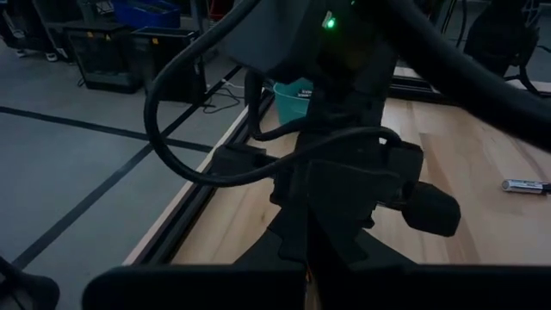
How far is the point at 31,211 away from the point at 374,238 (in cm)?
182.3

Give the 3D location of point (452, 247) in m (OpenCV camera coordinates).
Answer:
(0.171, 0.088, 0.270)

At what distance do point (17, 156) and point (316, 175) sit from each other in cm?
227.1

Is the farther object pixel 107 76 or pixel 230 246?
pixel 107 76

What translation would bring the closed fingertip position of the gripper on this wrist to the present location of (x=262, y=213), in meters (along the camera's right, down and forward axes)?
(-0.027, 0.041, 0.192)

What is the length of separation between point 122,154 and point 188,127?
0.468 meters

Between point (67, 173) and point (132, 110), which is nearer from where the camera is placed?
point (67, 173)

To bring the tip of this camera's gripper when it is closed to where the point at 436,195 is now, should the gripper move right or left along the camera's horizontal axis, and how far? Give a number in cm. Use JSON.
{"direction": "right", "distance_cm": 9.9}

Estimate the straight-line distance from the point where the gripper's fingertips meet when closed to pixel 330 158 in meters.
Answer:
0.047

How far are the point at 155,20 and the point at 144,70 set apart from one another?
2.442ft

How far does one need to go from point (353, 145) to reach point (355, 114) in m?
0.040

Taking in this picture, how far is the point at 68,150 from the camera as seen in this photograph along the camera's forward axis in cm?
177.9

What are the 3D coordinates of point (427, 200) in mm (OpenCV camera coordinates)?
(102, 29, 189)

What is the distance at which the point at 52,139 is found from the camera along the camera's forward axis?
6.142 feet

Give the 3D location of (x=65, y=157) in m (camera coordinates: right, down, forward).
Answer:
(-1.320, -0.003, 1.722)

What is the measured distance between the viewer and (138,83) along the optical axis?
2.481m

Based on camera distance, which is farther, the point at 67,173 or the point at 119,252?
the point at 67,173

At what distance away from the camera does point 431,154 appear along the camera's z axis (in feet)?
1.284

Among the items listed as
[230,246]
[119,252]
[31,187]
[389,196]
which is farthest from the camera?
[31,187]

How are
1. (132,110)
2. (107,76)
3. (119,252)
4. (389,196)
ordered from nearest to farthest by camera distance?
(389,196) → (119,252) → (132,110) → (107,76)

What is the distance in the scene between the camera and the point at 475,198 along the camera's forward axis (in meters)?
0.323

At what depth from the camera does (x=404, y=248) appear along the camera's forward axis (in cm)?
26.8

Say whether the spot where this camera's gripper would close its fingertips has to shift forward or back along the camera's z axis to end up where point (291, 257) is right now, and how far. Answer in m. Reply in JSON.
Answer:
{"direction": "back", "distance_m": 0.050}

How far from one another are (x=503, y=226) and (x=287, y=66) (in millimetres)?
305

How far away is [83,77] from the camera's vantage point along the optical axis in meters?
2.491

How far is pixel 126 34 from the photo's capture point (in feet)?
7.342

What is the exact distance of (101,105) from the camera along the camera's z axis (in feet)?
7.441
